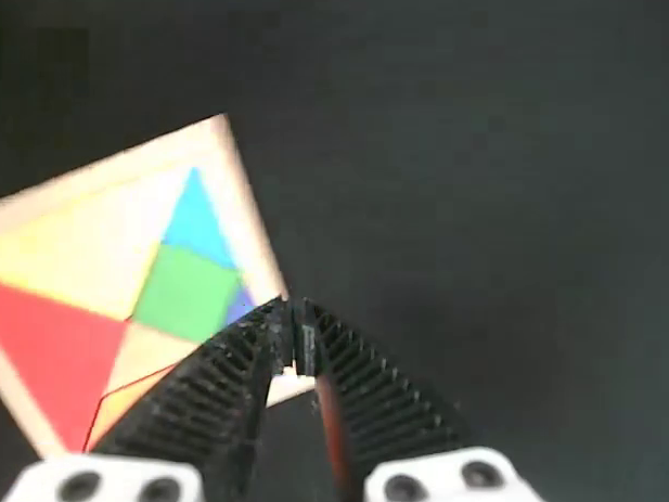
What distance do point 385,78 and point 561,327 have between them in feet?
0.500

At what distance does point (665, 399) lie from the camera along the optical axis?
27.9 centimetres

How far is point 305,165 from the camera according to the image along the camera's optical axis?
0.208m

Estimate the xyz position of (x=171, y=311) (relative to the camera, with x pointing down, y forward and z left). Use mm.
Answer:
(25, 204, 68)

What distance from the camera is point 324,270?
220mm

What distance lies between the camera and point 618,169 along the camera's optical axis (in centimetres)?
24.1

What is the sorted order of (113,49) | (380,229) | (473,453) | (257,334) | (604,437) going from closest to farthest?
(473,453)
(257,334)
(113,49)
(380,229)
(604,437)

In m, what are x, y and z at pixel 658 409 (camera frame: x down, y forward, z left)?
(0.089, 0.280, -0.182)

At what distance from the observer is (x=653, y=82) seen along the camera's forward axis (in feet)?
0.769

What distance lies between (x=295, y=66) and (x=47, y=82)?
0.094 metres

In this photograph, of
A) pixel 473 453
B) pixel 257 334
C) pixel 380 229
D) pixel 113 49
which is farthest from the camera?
pixel 380 229

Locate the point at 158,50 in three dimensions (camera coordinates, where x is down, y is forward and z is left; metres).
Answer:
(-0.077, 0.188, 0.067)

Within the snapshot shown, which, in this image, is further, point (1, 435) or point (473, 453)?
point (1, 435)

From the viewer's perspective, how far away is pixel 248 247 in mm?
205

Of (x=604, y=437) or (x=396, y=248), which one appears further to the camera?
(x=604, y=437)

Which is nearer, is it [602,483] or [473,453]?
[473,453]

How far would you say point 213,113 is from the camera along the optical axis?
0.644 ft

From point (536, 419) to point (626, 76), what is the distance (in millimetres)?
175

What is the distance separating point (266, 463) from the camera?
0.778 ft

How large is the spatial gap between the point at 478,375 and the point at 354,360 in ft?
0.528

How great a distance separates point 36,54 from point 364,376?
0.172m

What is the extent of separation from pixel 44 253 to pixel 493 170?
0.193 m

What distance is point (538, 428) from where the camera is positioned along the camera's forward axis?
26.4 cm
